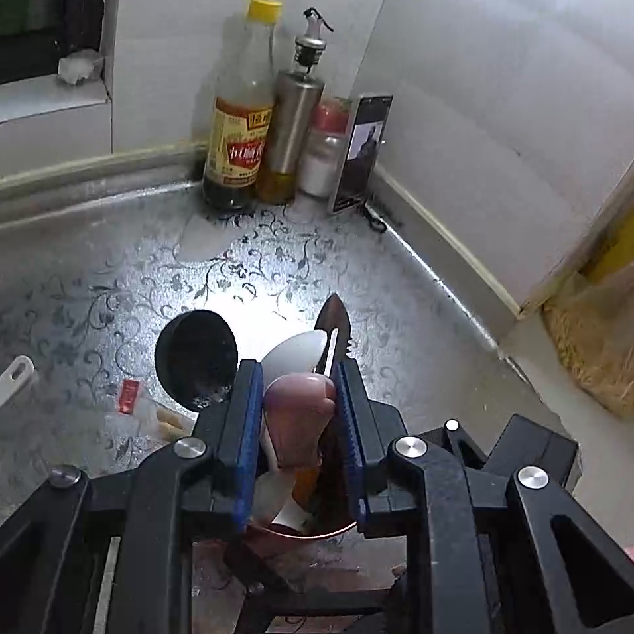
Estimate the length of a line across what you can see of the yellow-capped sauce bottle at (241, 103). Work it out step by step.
True size ~ 6.1 cm
Edge pixels: (215, 99), (272, 109)
Apparent size = sqrt((272 - 215)**2 + (109 - 99)**2) = 58 px
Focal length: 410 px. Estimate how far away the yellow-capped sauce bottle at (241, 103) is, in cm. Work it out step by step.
Distance from the camera = focal length * true size / apparent size = 410 * 6.1 / 58 = 43.1 cm
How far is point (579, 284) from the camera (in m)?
0.499
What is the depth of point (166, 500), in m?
0.065
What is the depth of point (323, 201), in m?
0.565
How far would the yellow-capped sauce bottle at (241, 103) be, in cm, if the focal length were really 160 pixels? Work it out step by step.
Distance from the camera = focal length * true size / apparent size = 160 * 6.1 / 58 = 16.8 cm
